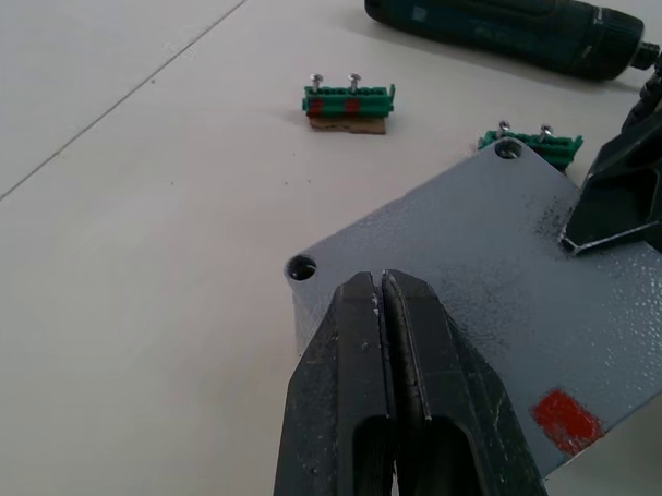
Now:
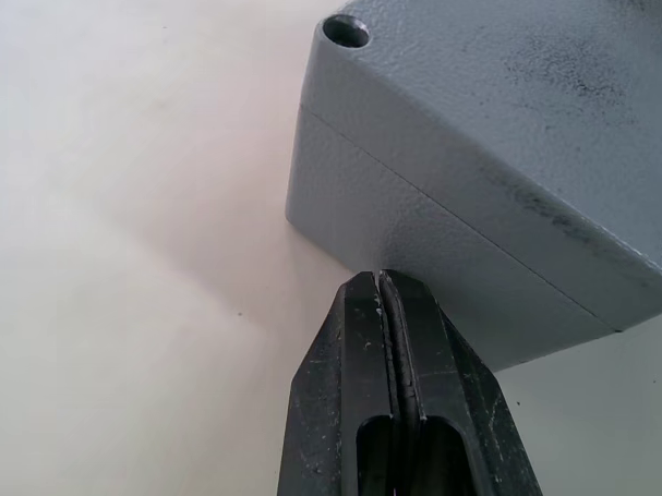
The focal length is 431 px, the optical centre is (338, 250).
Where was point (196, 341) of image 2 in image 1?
out of view
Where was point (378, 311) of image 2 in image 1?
on the gripper
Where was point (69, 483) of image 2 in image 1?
out of view
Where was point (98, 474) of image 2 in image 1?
out of view
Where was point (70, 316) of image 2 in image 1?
out of view
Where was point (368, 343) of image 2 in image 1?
on the gripper
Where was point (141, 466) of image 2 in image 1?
out of view
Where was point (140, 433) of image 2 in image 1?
out of view
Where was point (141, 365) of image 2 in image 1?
out of view
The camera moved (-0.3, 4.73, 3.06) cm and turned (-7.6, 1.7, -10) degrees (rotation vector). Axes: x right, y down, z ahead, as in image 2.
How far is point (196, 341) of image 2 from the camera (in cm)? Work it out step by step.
In image 1: out of view, so can't triangulate
Depth ≈ 9.6 cm
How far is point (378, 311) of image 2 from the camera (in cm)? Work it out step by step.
In image 1: it moves with the camera, so can't triangulate
Depth ≈ 7.9 cm
